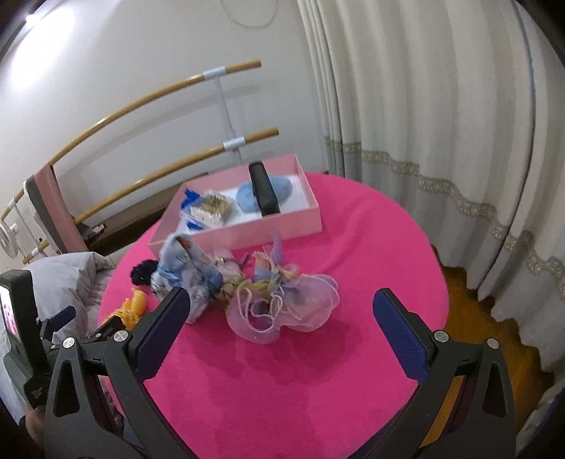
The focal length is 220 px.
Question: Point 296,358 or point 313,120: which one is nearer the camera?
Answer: point 296,358

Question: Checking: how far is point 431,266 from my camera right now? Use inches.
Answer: 9.1

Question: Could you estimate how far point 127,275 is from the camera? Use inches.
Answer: 13.2

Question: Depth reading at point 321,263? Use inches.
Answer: 11.1

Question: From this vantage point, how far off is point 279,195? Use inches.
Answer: 16.5

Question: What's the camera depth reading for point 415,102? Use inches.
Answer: 30.6

